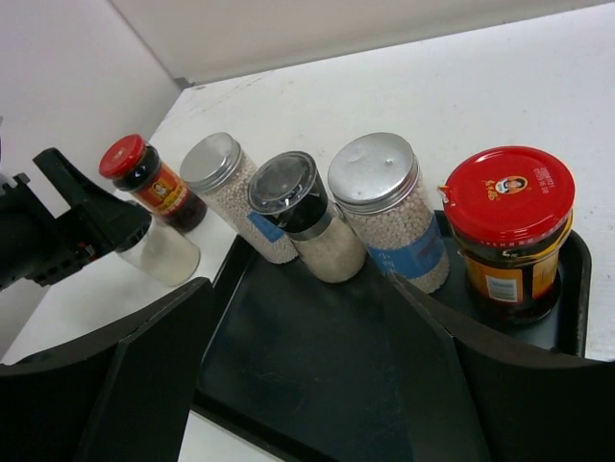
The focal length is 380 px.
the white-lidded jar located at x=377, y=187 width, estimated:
5.3 cm
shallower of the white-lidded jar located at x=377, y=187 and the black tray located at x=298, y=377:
the white-lidded jar
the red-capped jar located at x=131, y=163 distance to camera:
43.7 cm
